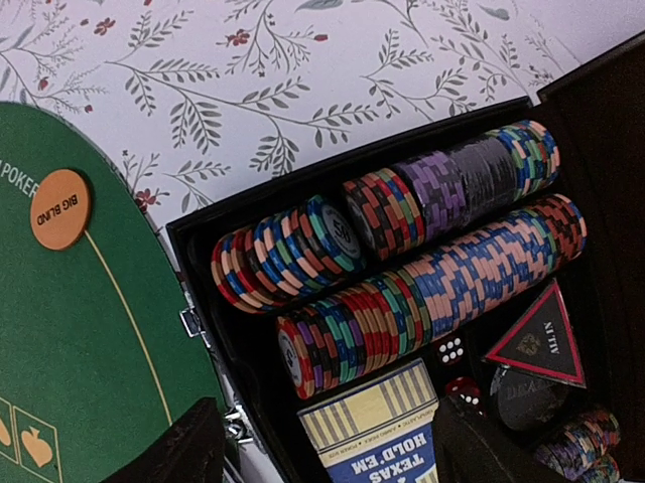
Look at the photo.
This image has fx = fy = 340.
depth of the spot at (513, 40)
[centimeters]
19.9
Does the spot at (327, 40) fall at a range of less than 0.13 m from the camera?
No.
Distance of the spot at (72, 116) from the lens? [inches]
6.8
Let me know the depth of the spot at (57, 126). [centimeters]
16.8
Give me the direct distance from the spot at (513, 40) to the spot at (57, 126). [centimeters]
32.3
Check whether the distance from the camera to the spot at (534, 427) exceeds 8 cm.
Yes.
